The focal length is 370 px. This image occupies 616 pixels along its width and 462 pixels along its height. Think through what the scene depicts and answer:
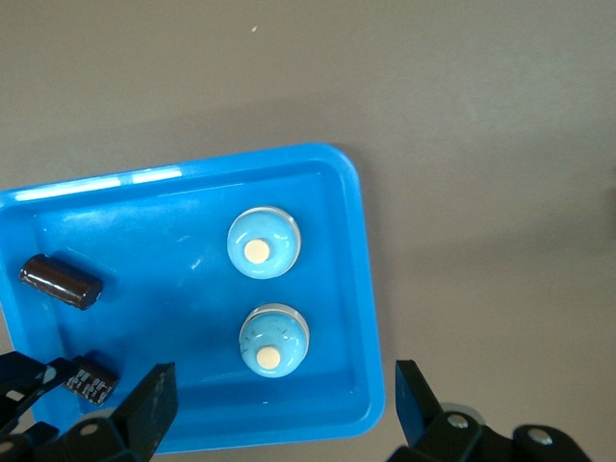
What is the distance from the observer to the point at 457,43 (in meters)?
0.305

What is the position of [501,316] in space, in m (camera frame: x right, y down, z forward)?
(0.177, 0.077, 0.342)

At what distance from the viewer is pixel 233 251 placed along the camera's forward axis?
309mm

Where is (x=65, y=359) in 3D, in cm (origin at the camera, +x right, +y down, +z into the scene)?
(-24.2, 12.6, 36.6)

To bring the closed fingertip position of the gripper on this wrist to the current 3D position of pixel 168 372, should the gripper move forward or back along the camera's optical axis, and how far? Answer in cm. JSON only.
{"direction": "back", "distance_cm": 2.3}

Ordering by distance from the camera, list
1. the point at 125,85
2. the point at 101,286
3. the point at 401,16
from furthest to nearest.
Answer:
the point at 101,286, the point at 125,85, the point at 401,16

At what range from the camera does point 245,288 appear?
1.142ft

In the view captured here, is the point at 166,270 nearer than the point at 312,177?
No

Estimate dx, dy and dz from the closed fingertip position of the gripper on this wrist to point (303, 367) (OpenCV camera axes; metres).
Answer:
(0.005, 0.070, 0.195)

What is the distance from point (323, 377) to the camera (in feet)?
1.178

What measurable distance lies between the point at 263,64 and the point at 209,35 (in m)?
0.052

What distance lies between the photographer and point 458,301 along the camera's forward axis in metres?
0.342

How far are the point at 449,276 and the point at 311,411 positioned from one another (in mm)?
181

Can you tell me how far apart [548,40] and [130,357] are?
0.471 m

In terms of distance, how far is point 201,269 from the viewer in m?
0.347

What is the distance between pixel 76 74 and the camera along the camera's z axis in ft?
1.066

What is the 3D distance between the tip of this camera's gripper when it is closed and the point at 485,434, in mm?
86

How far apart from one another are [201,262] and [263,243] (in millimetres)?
83

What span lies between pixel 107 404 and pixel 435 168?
1.299 feet

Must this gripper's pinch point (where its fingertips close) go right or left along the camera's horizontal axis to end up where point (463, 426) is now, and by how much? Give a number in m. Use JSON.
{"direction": "right", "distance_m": 0.053}

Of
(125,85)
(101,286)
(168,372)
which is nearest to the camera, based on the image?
(168,372)

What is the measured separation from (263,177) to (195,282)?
119mm

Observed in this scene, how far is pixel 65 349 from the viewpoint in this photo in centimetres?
36.6

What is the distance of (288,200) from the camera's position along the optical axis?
1.088 feet

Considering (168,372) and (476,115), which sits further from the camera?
(476,115)

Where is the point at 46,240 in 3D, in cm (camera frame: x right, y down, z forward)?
(-25.0, 0.7, 34.9)

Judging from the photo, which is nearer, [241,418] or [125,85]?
[125,85]
